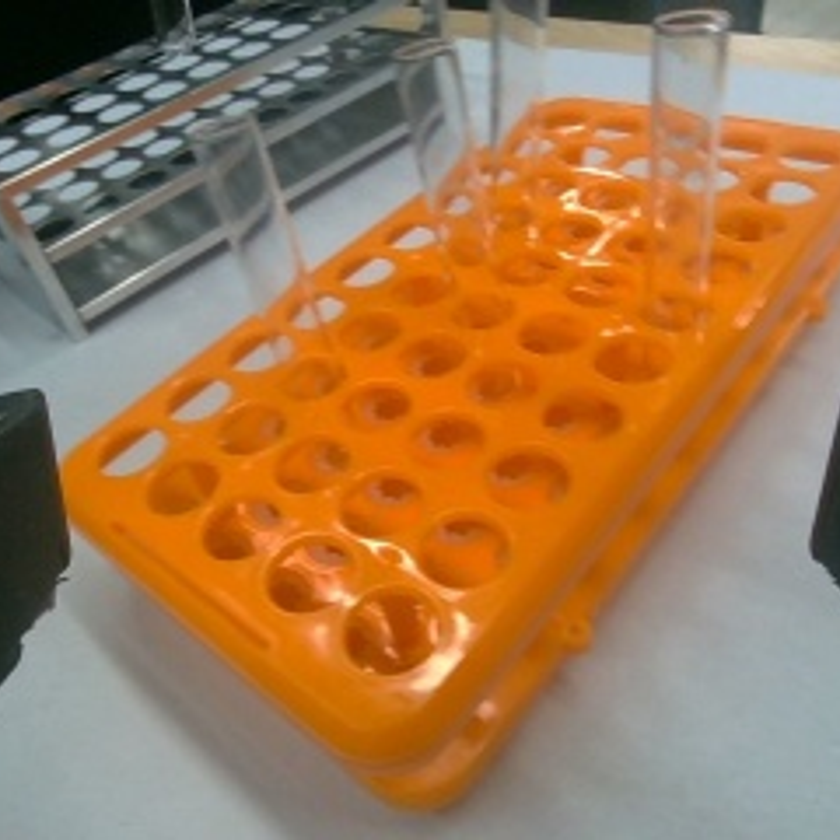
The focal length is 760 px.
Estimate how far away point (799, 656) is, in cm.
17.4
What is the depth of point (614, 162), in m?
0.256
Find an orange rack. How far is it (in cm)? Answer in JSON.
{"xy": [383, 502], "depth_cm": 17.2}
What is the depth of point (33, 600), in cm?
8.1
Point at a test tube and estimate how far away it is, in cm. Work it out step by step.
Location: (677, 187)
Opposite edges: (652, 147), (715, 152)
Size in pixels = sqrt((715 - 652)^2 + (152 - 147)^2) = 63 px
Real size: about 1.3 cm
Distance = focal length * real size / size in pixels = 760 * 1.3 / 63 = 15.7 cm
